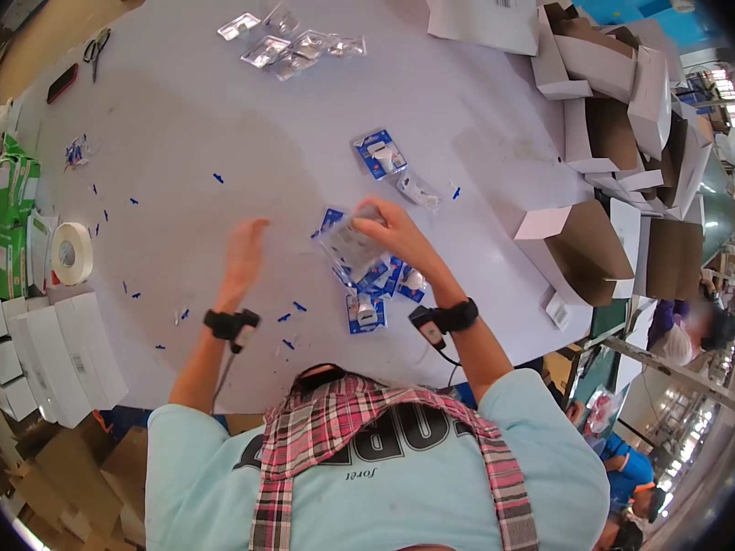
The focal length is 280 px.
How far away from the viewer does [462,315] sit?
36.8 centimetres

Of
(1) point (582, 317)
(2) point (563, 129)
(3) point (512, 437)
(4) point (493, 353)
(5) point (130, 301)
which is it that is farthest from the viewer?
(1) point (582, 317)

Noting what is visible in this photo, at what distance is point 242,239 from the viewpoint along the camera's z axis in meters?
0.40

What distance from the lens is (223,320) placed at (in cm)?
35.1

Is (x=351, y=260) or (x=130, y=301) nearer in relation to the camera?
(x=351, y=260)

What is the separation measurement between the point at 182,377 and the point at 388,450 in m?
0.28

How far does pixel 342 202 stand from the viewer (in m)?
0.53

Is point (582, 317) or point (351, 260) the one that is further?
point (582, 317)

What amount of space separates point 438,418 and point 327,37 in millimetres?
693

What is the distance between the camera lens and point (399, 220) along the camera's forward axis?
36.7cm

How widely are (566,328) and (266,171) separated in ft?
2.91

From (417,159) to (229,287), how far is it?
0.43 metres

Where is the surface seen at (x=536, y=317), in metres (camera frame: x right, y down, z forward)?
(0.454, 0.116, 0.660)

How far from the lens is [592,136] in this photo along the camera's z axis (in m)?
0.48

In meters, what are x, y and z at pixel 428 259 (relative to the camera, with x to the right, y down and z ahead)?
(0.081, -0.021, 0.374)

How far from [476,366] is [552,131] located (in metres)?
0.66

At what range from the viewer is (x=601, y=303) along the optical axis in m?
0.53

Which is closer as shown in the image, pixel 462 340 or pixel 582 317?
pixel 462 340

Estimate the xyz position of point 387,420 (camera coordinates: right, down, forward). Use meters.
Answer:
(0.021, 0.144, 0.255)

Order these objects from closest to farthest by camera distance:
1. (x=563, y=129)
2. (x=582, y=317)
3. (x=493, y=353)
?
(x=493, y=353)
(x=563, y=129)
(x=582, y=317)

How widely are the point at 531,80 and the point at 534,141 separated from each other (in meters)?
0.20

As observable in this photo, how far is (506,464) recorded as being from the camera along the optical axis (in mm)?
170

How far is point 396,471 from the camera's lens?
7.88 inches
